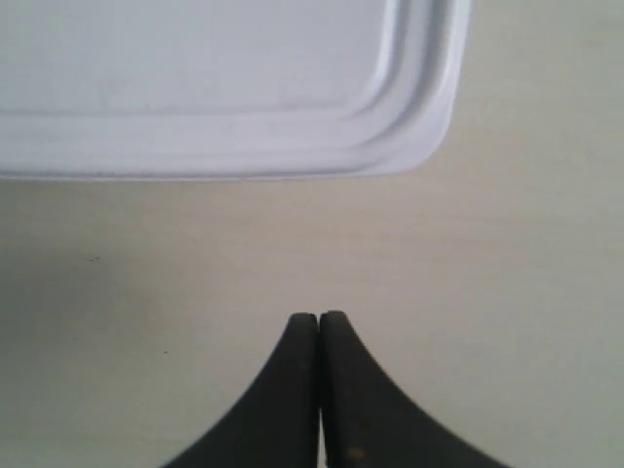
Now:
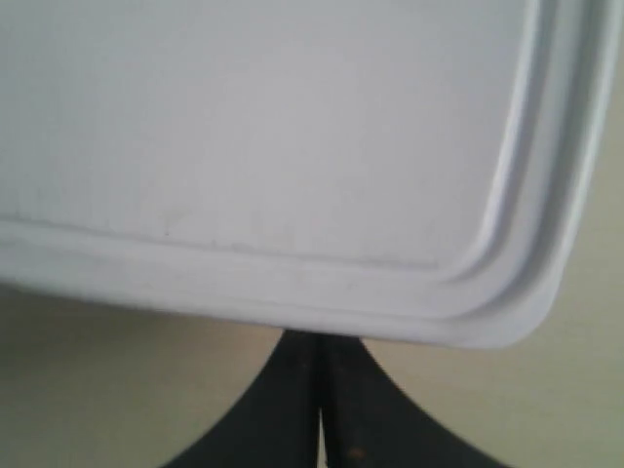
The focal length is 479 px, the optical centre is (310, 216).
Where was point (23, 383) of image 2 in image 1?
out of view
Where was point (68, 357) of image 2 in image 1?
out of view
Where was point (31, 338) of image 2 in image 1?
out of view
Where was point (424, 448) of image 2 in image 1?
on the gripper
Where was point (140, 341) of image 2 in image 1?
out of view
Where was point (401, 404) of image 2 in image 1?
on the gripper
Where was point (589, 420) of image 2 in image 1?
out of view
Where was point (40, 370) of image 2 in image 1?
out of view
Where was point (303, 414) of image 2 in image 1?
on the gripper
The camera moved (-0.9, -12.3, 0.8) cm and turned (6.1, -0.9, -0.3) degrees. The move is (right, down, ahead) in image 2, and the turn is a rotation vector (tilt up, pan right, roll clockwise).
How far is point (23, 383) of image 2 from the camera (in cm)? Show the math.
In image 1: out of view, so can't triangulate
Estimated depth ≈ 18.3 cm
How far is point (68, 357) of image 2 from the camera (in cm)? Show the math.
In image 1: out of view, so can't triangulate
Estimated depth ≈ 17.9 cm
